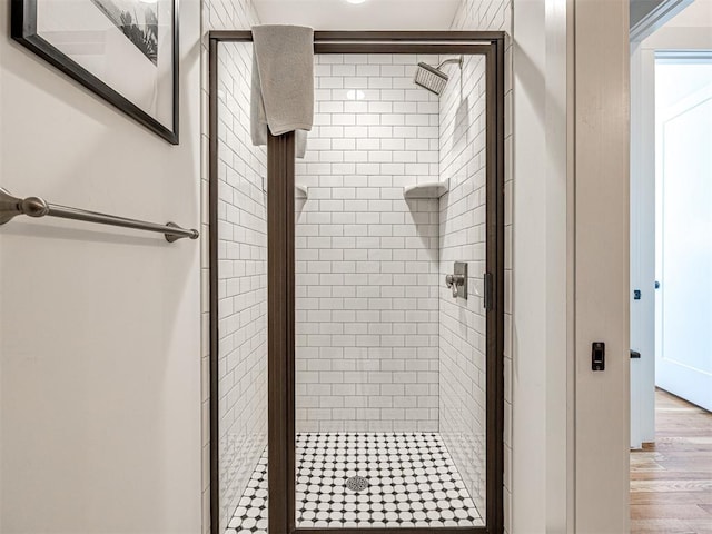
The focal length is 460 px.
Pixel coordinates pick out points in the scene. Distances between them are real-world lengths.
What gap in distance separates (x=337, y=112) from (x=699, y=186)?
2848 mm

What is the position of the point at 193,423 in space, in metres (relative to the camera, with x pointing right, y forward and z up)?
(-0.49, 1.38, -0.47)

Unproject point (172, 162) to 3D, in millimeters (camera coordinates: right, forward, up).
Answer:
(-489, 1218, 278)

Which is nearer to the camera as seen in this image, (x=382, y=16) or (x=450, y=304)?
(x=450, y=304)

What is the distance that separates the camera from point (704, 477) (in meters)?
2.01

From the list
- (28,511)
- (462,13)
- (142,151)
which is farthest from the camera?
(462,13)

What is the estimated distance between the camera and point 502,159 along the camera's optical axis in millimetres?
1510

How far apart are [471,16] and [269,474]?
1.99 meters

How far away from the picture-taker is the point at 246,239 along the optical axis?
1.58m

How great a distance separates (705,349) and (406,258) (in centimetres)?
268

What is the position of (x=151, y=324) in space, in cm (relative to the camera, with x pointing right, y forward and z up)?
(-49, 109, -14)

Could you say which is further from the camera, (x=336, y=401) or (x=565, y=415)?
(x=336, y=401)

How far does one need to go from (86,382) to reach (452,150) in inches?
51.9

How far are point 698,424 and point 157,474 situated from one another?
9.73 ft

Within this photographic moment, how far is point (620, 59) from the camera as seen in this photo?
1.09 meters

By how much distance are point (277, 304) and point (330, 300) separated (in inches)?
7.4

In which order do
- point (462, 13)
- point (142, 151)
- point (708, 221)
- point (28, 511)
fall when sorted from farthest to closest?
point (708, 221), point (462, 13), point (142, 151), point (28, 511)

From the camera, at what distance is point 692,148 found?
125 inches

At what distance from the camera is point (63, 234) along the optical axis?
0.76 meters

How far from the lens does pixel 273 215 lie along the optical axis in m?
1.53

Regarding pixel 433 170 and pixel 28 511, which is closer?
pixel 28 511

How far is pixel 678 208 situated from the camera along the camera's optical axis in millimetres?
3334

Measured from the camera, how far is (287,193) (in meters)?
1.53
